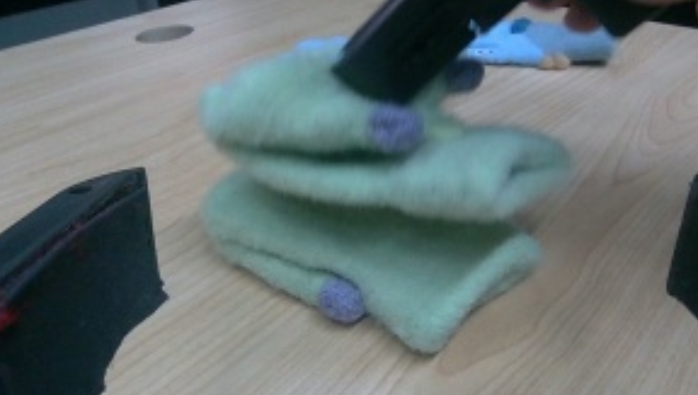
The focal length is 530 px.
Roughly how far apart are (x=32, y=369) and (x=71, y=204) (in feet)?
0.079

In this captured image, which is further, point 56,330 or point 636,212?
point 636,212

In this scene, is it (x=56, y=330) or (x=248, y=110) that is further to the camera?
(x=248, y=110)

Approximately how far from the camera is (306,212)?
190 millimetres

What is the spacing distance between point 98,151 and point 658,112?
0.302 m

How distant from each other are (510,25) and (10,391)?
0.379 m

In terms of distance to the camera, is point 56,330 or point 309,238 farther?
point 309,238

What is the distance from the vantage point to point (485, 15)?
0.132 meters

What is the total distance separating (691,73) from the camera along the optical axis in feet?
1.034

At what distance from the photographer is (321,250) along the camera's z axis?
0.176m

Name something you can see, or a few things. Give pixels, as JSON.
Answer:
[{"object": "green glove", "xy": [372, 209]}]

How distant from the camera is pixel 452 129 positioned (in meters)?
0.160

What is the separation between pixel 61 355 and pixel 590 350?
5.58 inches

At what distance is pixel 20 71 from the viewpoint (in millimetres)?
402

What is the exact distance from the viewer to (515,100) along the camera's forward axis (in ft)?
0.989

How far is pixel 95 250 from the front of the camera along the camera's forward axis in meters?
0.078

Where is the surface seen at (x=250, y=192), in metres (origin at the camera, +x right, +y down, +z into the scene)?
(-0.036, -0.002, 0.198)

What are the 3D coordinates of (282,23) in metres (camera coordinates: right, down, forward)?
(-0.059, -0.156, 0.463)
